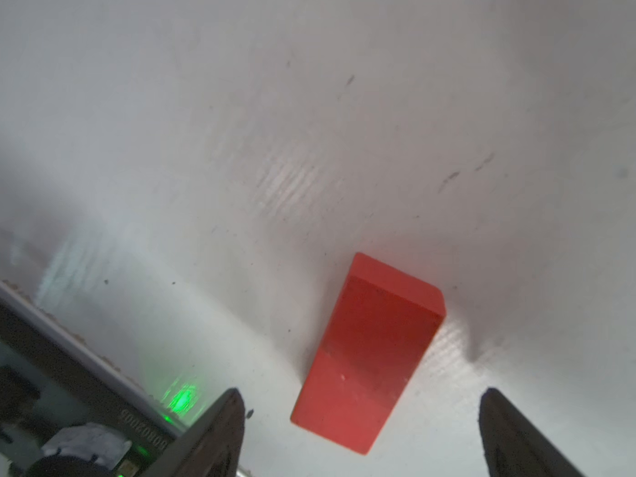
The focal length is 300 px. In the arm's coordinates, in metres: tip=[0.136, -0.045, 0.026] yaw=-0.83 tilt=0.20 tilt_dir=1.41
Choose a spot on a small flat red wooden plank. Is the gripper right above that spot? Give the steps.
Small flat red wooden plank: pixel (370, 348)
Spot straight below the gripper: (346, 383)
Offset right in the picture ≈ 0.007 m
Offset up in the picture ≈ 0.014 m
Picture right, in the arm's axes = (cos(yaw), sin(yaw)) = (cos(-0.83), sin(-0.83)) = (0.675, -0.738)
Picture up, in the arm's axes = (-sin(yaw), cos(yaw)) = (0.738, 0.675)
Move = offset right · picture right + offset up · picture up = 0.007 · (0.675, -0.738) + 0.014 · (0.738, 0.675) = (0.015, 0.004) m
Target = tip + move = (0.136, -0.045) + (0.015, 0.004) = (0.151, -0.041) m
Length of the move = √(0.015² + 0.004²) = 0.016 m
Lined up (within 0.02 m)? 0.016 < 0.02, so yes
